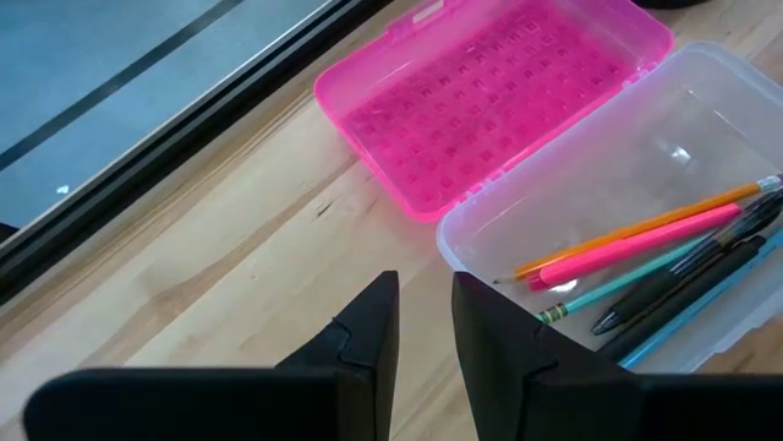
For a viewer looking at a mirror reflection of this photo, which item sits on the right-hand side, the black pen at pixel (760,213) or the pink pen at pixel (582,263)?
the pink pen
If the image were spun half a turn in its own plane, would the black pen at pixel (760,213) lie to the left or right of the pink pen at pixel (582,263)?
left
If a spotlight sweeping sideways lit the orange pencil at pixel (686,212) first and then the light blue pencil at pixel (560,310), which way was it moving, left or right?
left
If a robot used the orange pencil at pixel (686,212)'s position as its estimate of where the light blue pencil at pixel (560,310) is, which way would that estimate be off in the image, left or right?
right
